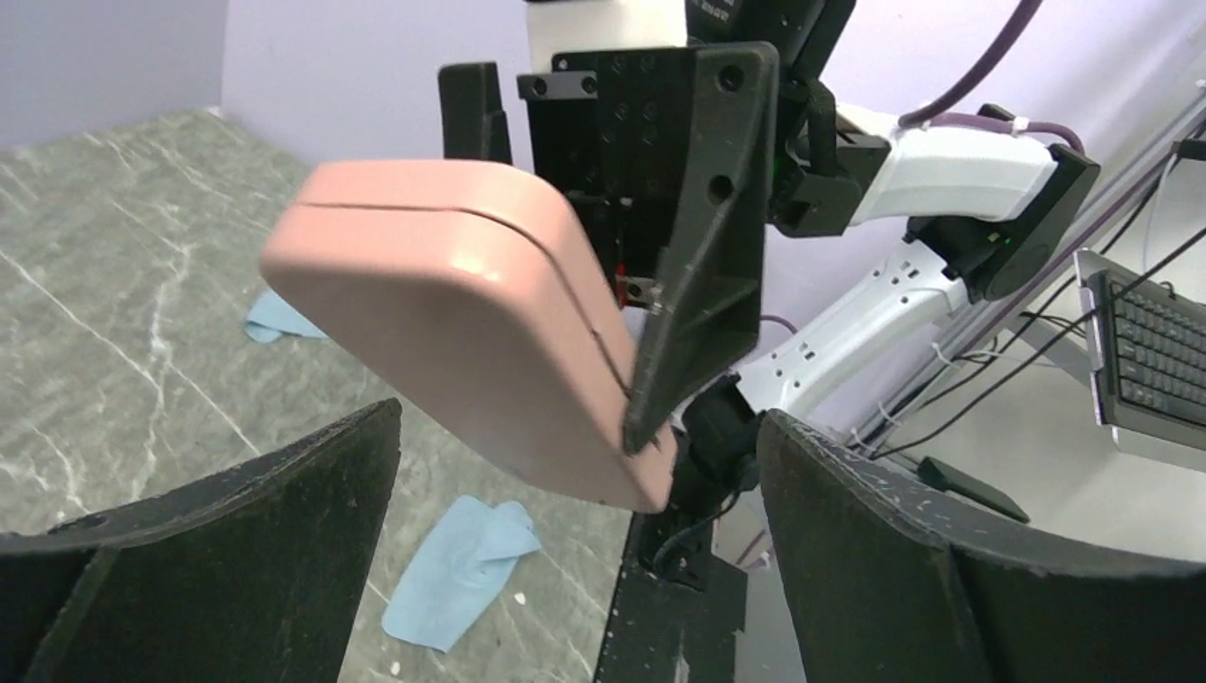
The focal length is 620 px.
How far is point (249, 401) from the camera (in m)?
0.50
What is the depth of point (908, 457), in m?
0.93
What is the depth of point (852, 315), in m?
0.52
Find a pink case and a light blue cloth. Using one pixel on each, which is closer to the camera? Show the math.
Pink case: at (428, 256), depth ~ 11.5 cm
Light blue cloth: at (479, 539), depth ~ 50.0 cm
Compare the depths: 11.5 < 50.0
Closer to the camera: pink case
